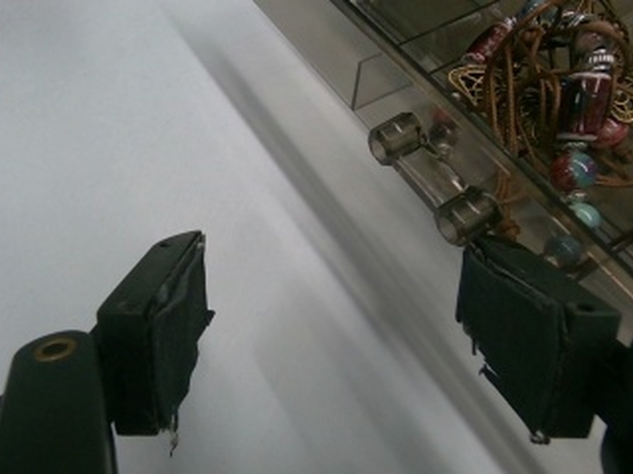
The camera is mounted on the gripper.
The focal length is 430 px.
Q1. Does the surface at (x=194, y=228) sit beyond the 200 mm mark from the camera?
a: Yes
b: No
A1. b: No

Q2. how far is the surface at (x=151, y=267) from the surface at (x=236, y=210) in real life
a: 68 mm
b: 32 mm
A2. a: 68 mm

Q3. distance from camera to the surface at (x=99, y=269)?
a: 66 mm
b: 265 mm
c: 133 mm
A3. c: 133 mm

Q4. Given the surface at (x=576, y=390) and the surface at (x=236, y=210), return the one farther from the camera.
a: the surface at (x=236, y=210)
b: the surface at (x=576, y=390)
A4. a: the surface at (x=236, y=210)

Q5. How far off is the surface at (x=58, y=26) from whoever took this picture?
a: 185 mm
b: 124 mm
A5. a: 185 mm

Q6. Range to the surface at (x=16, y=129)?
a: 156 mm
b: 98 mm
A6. a: 156 mm

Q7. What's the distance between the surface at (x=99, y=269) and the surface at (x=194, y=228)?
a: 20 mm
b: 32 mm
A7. b: 32 mm

